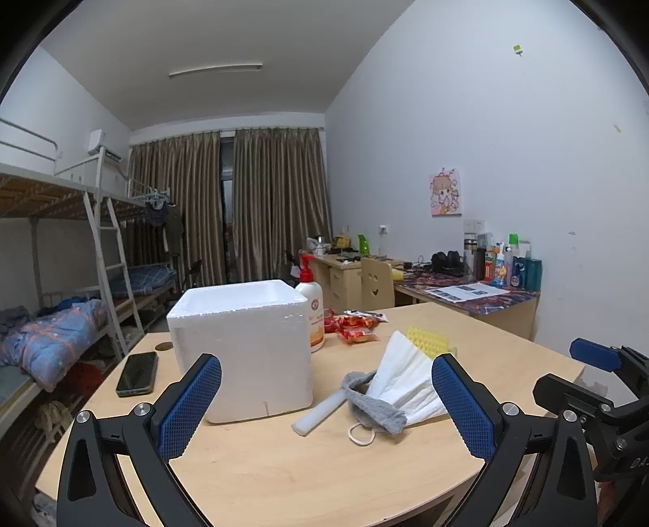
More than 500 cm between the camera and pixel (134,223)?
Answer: No.
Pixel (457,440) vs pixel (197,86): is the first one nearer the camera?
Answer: Yes.
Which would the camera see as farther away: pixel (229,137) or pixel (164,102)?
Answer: pixel (229,137)
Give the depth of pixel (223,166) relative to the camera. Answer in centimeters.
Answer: 322
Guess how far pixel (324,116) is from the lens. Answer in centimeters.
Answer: 338
